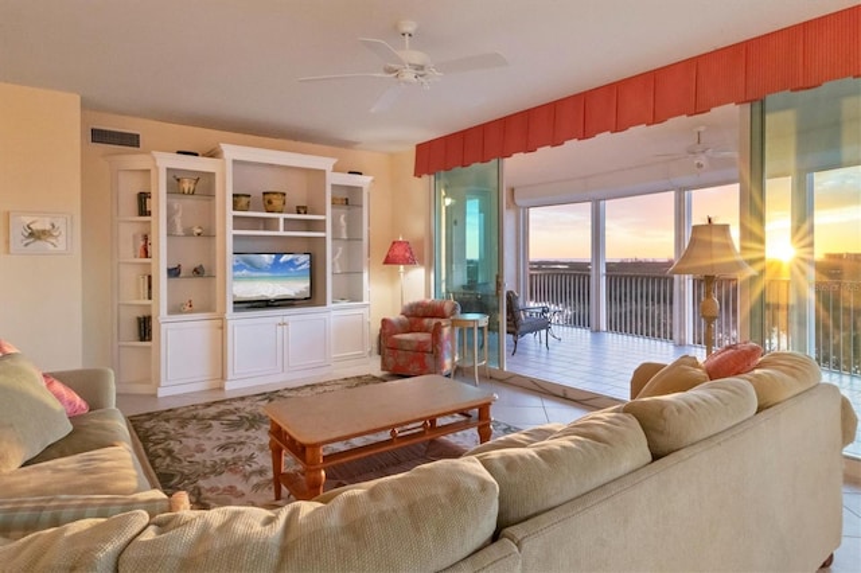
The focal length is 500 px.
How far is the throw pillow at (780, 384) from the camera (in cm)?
179.6
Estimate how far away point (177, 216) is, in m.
4.82
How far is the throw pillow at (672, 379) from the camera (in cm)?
197.4
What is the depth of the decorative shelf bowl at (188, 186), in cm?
481.2
